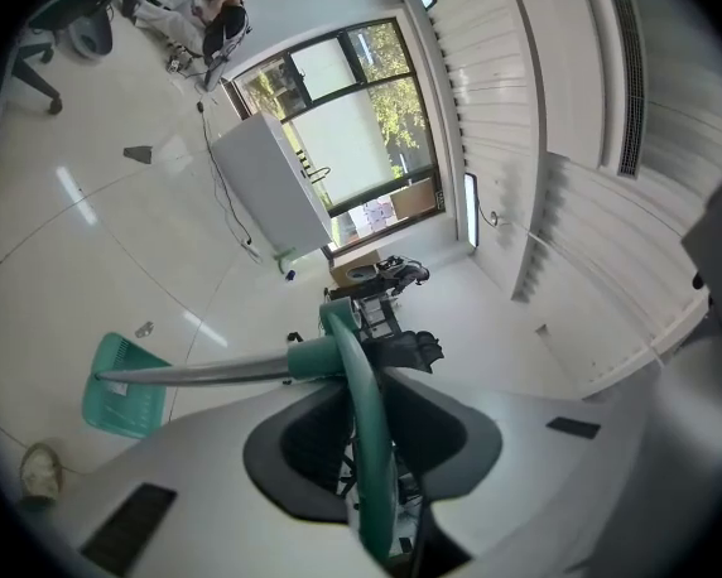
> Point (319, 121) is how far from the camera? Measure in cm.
410.8cm
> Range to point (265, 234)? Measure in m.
3.306m
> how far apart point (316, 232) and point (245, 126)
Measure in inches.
84.1in
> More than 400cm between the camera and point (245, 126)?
no
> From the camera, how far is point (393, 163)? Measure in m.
5.217m
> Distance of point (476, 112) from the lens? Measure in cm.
299.3cm
